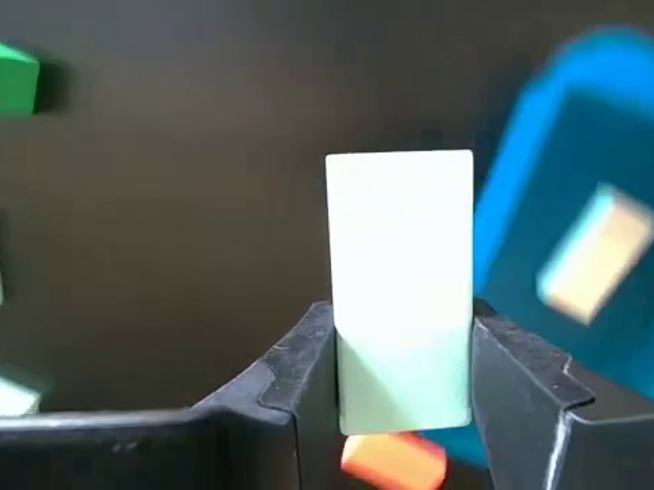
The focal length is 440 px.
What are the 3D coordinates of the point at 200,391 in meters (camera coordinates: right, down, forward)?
(-0.084, 0.099, 0.305)

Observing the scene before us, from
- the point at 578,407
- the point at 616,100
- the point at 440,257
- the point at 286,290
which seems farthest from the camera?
the point at 286,290

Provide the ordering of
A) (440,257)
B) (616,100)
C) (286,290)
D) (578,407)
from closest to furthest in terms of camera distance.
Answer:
(578,407)
(440,257)
(616,100)
(286,290)

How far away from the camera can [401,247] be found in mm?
86

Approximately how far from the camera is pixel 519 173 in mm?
188

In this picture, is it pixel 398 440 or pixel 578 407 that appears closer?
pixel 578 407

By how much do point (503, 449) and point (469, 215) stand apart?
44 millimetres

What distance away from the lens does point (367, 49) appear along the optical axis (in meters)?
0.225

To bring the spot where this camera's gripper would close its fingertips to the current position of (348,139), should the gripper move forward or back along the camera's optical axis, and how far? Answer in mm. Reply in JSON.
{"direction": "forward", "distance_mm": 133}

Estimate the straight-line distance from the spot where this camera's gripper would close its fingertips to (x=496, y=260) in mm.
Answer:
160

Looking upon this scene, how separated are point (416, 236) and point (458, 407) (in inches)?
1.49

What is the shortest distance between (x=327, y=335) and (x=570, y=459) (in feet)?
0.146

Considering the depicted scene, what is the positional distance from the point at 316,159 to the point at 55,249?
0.174 metres

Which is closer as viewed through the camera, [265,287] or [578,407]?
[578,407]

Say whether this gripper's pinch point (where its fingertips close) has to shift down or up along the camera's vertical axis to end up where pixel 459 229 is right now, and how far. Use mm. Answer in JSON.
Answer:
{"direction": "up", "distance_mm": 22}

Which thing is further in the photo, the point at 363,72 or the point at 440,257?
the point at 363,72

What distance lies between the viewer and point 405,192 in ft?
0.279

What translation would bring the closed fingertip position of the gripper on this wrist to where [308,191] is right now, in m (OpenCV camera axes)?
(-0.030, -0.049, 0.144)

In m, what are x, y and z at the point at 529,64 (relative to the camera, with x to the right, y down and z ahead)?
(0.103, -0.092, 0.216)

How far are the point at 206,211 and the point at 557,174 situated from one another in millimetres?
199

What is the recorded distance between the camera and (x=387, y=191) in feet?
0.280

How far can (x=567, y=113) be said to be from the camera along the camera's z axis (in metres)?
0.218

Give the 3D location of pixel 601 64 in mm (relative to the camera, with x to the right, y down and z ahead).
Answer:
(113, -74, 171)

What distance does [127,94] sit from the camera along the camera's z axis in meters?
0.250

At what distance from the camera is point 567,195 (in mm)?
231

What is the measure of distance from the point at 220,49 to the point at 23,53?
10.8cm

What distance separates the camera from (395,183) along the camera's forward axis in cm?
8.5
